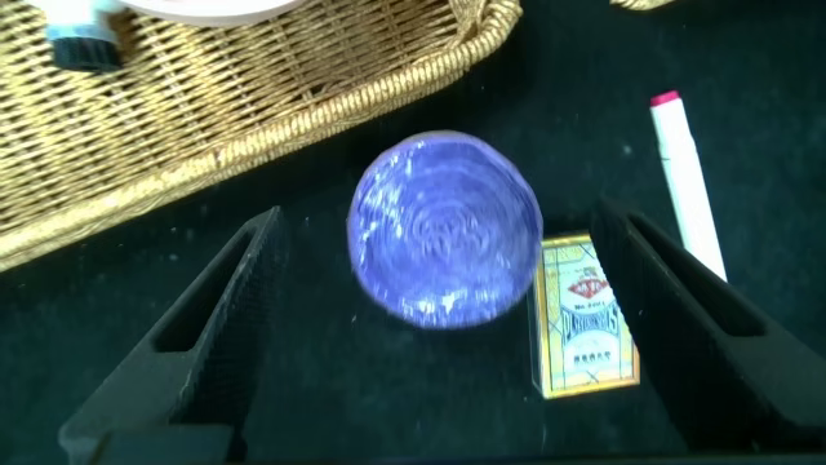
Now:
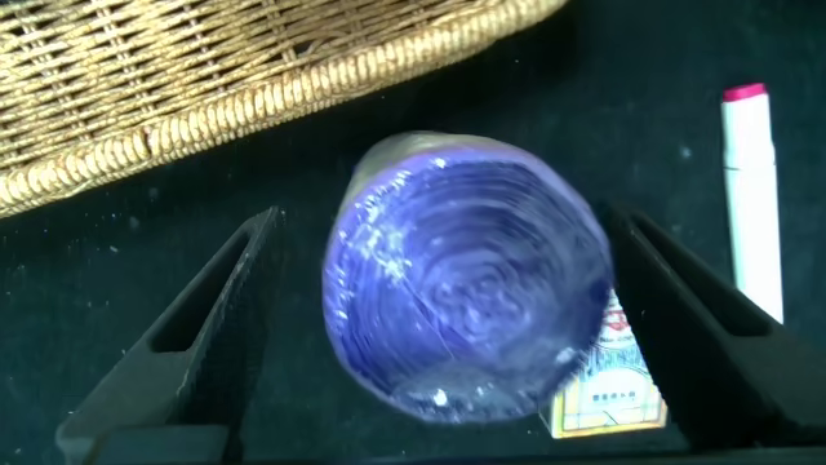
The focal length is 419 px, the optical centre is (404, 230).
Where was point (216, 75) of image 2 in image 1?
[253, 114]
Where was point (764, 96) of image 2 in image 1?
[679, 99]
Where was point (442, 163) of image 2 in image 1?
[419, 145]
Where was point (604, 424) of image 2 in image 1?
[587, 382]
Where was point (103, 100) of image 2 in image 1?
[169, 138]
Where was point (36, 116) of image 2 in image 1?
[119, 154]
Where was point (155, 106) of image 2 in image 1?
[207, 140]
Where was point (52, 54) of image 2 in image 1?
[132, 108]
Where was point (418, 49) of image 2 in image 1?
[403, 81]
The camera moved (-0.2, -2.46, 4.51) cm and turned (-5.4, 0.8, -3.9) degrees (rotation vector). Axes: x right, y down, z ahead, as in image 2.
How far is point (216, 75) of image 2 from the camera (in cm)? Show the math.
Same point in image 1: (253, 114)
Lens distortion: small
With the camera's turn undone = (253, 114) rotated by (5.4, -0.8, 3.9) degrees = (251, 59)
Parallax in x = 251 − 216 = 35 px
Pixels from centre = 251 − 404 = -153 px
Depth = (focal length × move right − pixels from centre × move ahead) / parallax = (419 × (-0.2) − (-153) × 4.51) / 35 = (-83.8 − (-690.03)) / 35 = 606.23 / 35 = 17.3 cm
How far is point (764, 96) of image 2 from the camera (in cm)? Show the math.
Same point in image 1: (679, 99)
Lens distortion: small
With the camera's turn undone = (679, 99) rotated by (5.4, -0.8, 3.9) degrees = (689, 75)
Parallax in x = 689 − 764 = -75 px
Pixels from centre = 689 − 404 = 285 px
Depth = (focal length × move right − pixels from centre × move ahead) / parallax = (419 × (-0.2) − 285 × 4.51) / (-75) = (-83.8 − 1285.35) / (-75) = -1369.15 / (-75) = 18.3 cm
